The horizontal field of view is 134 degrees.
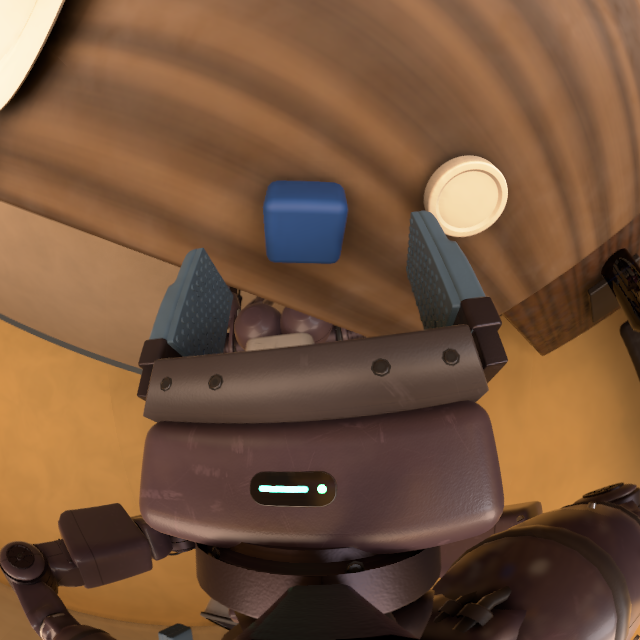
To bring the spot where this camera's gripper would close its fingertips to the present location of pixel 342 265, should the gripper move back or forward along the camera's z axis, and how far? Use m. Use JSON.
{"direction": "forward", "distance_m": 0.072}

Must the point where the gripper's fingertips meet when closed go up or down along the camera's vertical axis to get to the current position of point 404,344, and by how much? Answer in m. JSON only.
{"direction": "down", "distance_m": 0.036}

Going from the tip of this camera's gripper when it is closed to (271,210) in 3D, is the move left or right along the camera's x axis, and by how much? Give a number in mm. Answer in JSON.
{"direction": "left", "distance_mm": 19}

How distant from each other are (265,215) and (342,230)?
4.1cm

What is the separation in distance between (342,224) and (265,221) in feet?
0.13

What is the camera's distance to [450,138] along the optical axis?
116 mm

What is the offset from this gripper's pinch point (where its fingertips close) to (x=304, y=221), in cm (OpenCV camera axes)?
(-0.3, -2.0, 0.4)

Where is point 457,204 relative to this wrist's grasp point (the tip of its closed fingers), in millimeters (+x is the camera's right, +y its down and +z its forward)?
(88, -39, 13)

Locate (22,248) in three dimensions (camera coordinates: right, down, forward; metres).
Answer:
(-1.795, -0.431, 0.892)

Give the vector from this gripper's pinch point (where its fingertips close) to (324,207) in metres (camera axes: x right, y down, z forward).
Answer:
(0.007, -0.025, -0.001)

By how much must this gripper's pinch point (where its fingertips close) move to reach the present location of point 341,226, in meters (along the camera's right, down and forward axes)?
(0.016, -0.018, 0.008)

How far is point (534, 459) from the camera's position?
78.9 cm

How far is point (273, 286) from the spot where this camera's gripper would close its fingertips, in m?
0.09

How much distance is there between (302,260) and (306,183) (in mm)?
44

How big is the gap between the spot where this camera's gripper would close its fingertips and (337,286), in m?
0.09

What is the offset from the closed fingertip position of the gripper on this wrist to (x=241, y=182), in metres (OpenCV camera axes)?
(-0.040, -0.049, 0.012)

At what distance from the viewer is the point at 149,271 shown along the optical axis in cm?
121.1

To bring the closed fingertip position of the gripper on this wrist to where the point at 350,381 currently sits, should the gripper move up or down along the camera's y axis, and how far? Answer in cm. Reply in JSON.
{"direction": "down", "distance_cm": 4.5}

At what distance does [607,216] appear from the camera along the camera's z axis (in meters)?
0.14

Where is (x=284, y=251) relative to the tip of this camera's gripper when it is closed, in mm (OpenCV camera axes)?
(-15, -8, 20)
